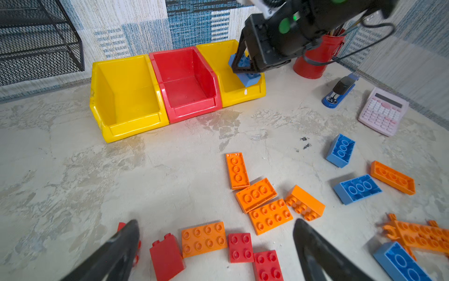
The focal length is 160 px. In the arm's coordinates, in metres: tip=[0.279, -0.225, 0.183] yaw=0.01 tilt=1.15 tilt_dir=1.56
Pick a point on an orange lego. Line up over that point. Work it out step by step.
Orange lego: pixel (259, 193)
Going straight down, the gripper lands at: (209, 253)
Gap right in the picture ≈ 0.084 m
Gap up in the picture ≈ 0.077 m
Picture right, in the arm's axes = (cos(yaw), sin(yaw)) = (cos(0.01), sin(0.01)) = (1.000, 0.010)
Picture up, in the arm's axes = (-sin(yaw), cos(yaw)) = (-0.010, 1.000)
Move = gap right × picture right + gap up × picture up = 0.084 × (1.000, 0.010) + 0.077 × (-0.010, 1.000) = (0.083, 0.078) m
Goal = tip + move = (0.279, -0.225) + (0.083, 0.078) = (0.362, -0.147) m
Distance to move = √(0.083² + 0.078²) = 0.114 m
Lined up before moving (within 0.02 m)? 0.114 ≥ 0.02, so no
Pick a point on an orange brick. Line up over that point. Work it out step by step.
Orange brick: pixel (203, 239)
Going straight down, the gripper lands at: (209, 253)
Gap right in the picture ≈ -0.009 m
Gap up in the picture ≈ 0.015 m
Picture right, in the arm's axes = (cos(yaw), sin(yaw)) = (cos(0.01), sin(0.01)) = (1.000, 0.010)
Picture up, in the arm's axes = (-sin(yaw), cos(yaw)) = (-0.010, 1.000)
Move = gap right × picture right + gap up × picture up = -0.009 × (1.000, 0.010) + 0.015 × (-0.010, 1.000) = (-0.009, 0.015) m
Goal = tip + move = (0.279, -0.225) + (-0.009, 0.015) = (0.270, -0.210) m
Distance to move = √((-0.009)² + 0.015²) = 0.017 m
Lined up before moving (within 0.02 m)? 0.017 < 0.02, so yes
